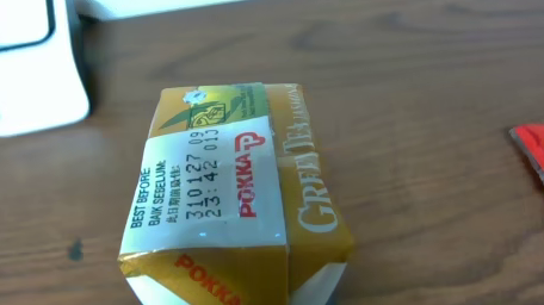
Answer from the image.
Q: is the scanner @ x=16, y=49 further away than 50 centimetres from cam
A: No
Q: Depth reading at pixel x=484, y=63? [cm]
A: About 36.5 centimetres
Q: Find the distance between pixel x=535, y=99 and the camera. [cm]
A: About 33.6 centimetres
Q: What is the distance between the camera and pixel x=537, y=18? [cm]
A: About 41.1 centimetres
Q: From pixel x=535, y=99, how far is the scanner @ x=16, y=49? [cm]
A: About 40.6 centimetres
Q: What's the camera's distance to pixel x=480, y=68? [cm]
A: About 36.0 centimetres
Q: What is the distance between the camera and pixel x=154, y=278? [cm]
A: About 6.1 centimetres
